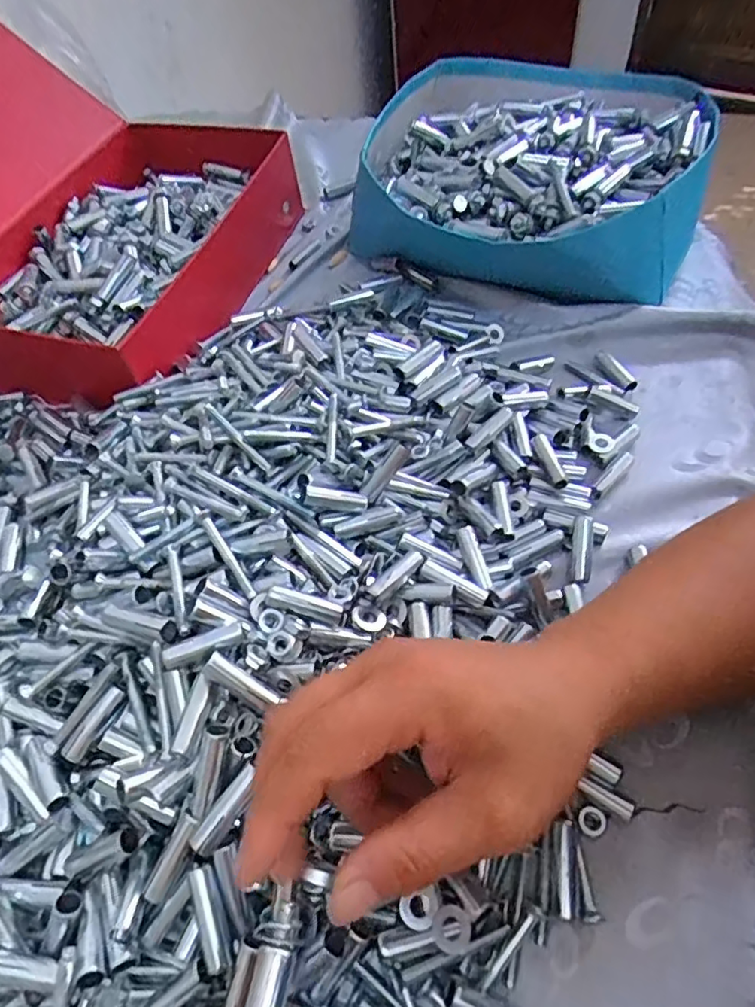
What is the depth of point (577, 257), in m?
0.478
